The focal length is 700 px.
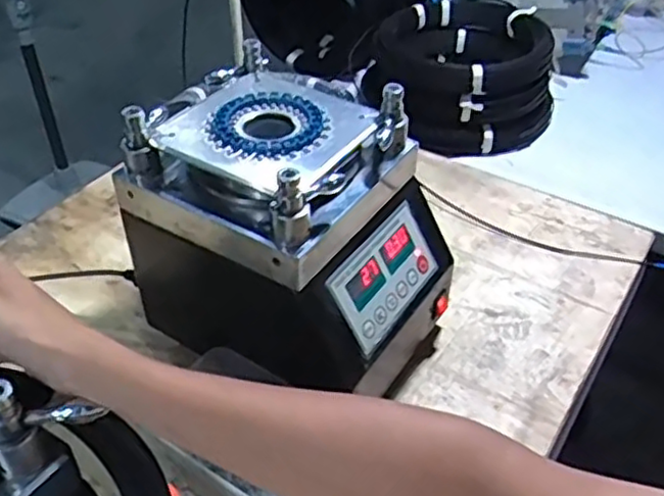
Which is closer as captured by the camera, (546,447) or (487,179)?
(546,447)

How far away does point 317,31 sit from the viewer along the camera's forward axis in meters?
1.438

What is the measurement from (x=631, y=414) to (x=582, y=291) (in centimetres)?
96.1

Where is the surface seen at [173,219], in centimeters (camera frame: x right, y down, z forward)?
(-14.9, -2.6, 65.9)

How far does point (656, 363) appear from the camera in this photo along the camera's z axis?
1628mm

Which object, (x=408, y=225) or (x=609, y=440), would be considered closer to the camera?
(x=408, y=225)

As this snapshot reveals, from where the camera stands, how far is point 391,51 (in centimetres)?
116.5

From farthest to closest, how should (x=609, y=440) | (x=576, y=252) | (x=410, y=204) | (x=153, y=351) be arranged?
(x=609, y=440), (x=576, y=252), (x=153, y=351), (x=410, y=204)

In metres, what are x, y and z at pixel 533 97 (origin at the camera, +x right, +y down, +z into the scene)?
(0.339, -0.253, 1.170)

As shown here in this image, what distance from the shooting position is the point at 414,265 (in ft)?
2.410

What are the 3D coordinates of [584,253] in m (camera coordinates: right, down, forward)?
(0.345, 0.008, 0.943)

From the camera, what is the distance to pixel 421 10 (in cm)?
128.5

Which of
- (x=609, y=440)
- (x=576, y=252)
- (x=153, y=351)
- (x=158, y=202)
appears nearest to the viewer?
(x=158, y=202)

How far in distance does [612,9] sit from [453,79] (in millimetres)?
584

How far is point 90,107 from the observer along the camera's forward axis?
2154 millimetres

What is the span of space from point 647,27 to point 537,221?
0.782m

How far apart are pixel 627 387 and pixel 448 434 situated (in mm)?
1504

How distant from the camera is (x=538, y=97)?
1.188 m

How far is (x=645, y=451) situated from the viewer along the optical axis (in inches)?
66.63

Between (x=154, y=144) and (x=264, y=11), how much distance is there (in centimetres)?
88.2

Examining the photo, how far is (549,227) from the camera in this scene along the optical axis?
39.01 inches

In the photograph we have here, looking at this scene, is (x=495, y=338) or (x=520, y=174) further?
(x=520, y=174)

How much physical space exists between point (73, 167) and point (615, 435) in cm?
173.3
